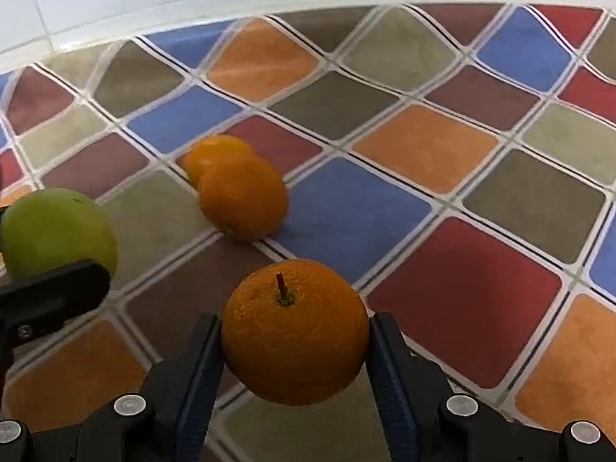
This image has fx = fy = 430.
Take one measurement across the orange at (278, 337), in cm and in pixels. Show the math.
Real size: about 3.8 cm
Opposite edges: (224, 351), (367, 315)
Apparent size = sqrt((367 - 224)^2 + (351 - 315)^2) = 147 px
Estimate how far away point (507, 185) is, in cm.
21.7
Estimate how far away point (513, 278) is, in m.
0.176
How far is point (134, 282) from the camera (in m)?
0.198
